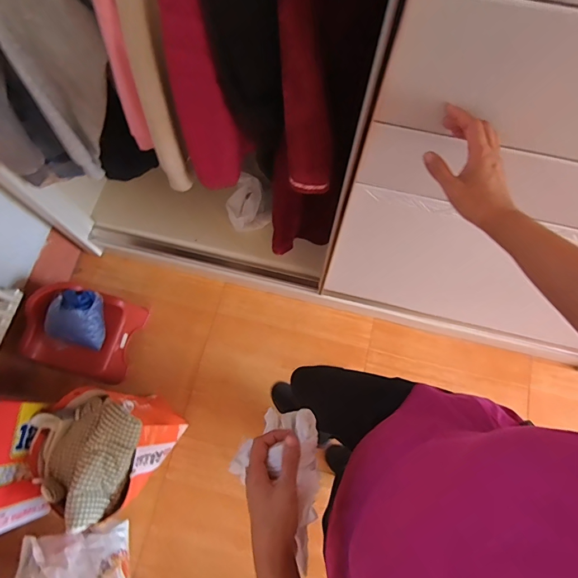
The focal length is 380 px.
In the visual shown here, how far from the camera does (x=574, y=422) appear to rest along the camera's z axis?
1.356 metres

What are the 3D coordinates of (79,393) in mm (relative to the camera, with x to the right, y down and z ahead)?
(-624, 310, 1137)

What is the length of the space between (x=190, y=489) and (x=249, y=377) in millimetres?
416

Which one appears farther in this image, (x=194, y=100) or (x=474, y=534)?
(x=194, y=100)

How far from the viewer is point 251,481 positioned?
1.526ft

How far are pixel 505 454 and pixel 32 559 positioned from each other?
1290mm

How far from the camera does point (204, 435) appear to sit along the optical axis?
4.425 feet

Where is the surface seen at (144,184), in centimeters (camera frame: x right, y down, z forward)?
(-51.8, -37.6, 137.1)

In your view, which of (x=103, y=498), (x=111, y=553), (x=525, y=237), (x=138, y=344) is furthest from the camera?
(x=138, y=344)

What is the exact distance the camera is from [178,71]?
0.612 m

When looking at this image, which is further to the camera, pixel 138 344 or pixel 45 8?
pixel 138 344

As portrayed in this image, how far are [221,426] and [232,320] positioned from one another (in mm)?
390

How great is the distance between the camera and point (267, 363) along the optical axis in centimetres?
143.6

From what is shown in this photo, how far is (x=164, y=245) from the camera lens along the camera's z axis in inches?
58.57

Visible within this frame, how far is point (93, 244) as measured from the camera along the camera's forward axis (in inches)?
56.73

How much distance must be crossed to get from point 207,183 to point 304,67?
382 mm

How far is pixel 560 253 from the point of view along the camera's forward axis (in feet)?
1.385

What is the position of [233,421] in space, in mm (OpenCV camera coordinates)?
(-198, 477, 1378)

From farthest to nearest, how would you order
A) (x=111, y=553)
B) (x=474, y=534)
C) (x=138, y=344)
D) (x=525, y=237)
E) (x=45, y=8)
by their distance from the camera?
(x=138, y=344)
(x=111, y=553)
(x=45, y=8)
(x=525, y=237)
(x=474, y=534)

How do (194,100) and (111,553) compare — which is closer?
(194,100)

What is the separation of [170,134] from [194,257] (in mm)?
773

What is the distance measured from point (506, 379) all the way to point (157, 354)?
1.305m

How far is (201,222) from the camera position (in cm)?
141.2
